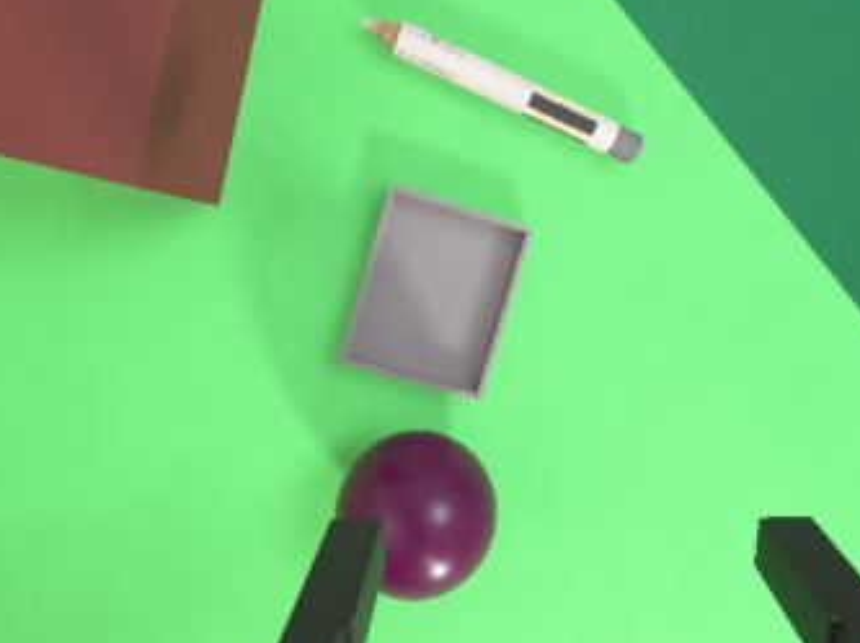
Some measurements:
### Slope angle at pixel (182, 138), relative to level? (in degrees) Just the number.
90

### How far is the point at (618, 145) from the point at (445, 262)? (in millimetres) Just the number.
93

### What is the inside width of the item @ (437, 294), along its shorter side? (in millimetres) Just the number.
60

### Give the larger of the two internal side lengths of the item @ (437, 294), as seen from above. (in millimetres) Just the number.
75

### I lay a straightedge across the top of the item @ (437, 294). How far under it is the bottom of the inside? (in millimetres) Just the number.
9

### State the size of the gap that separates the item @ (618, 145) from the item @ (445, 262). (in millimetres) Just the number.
45

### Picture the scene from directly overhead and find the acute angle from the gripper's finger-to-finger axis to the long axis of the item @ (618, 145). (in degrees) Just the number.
23

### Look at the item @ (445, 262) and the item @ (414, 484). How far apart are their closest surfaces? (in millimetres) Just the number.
19

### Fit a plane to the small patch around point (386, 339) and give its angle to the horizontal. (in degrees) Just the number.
0

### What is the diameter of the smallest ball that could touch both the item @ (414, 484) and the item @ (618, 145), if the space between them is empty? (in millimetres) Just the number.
142

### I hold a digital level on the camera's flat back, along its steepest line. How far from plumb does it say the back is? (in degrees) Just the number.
82

